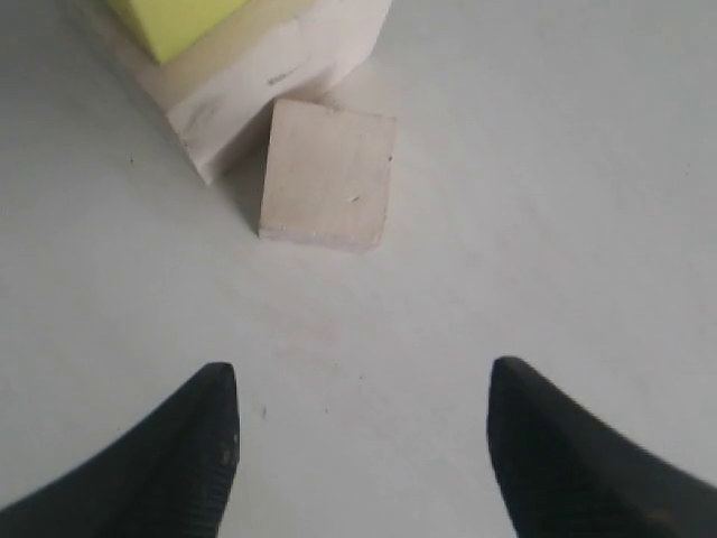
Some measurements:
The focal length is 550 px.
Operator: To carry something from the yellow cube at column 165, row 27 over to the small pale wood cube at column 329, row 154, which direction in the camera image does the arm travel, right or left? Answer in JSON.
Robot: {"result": "right"}
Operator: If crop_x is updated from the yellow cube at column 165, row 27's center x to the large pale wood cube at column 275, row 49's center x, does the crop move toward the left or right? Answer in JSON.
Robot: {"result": "right"}
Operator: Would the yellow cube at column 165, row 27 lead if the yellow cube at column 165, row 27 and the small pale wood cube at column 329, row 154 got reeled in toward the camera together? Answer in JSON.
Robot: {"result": "yes"}
